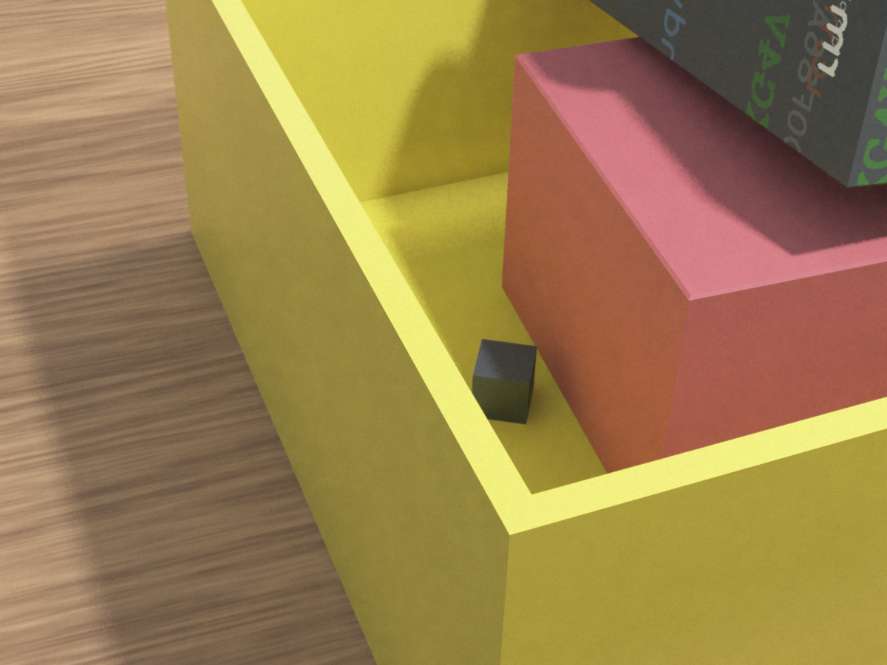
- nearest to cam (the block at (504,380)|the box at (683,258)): The box.
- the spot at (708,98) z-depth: 40 cm.
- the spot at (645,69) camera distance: 41 cm.
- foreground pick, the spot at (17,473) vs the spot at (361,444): The spot at (361,444).
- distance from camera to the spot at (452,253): 49 cm.
